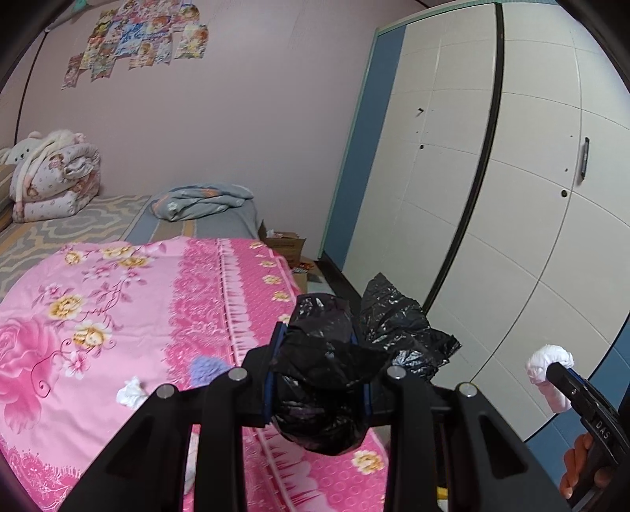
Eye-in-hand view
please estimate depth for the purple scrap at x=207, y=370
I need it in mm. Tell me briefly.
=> Around 312 millimeters.
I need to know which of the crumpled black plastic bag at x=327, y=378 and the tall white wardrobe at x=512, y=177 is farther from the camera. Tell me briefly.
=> The tall white wardrobe is deeper.
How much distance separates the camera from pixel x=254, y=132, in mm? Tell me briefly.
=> The camera is 1406 millimeters from pixel x=254, y=132.
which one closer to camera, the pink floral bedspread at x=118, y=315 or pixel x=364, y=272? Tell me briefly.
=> That would be the pink floral bedspread at x=118, y=315.
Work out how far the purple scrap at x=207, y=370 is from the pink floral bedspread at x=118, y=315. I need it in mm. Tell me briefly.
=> approx 273 millimeters
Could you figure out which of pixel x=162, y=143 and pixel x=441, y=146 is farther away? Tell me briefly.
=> That would be pixel x=162, y=143.
